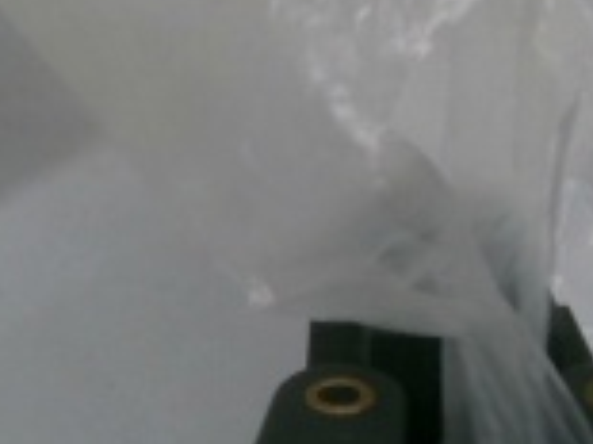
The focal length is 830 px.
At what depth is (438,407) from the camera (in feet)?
0.262

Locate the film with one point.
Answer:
(480,311)

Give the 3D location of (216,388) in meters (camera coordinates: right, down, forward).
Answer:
(-0.011, 0.024, 0.122)

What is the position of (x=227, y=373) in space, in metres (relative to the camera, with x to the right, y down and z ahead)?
(-0.010, 0.022, 0.121)

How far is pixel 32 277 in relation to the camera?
126mm

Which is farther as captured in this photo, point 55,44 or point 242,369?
point 55,44

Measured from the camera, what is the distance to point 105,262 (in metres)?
0.129

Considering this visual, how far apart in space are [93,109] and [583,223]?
0.280 feet

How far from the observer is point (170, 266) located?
5.04 inches

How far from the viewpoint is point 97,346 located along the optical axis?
122 mm

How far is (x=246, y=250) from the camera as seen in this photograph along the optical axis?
0.116m

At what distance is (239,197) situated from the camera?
4.79 inches

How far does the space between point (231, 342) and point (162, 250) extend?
0.84 inches

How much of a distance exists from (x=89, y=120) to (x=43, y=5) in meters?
0.025

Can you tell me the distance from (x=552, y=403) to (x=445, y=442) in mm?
11

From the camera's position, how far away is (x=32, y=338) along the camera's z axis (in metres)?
0.121
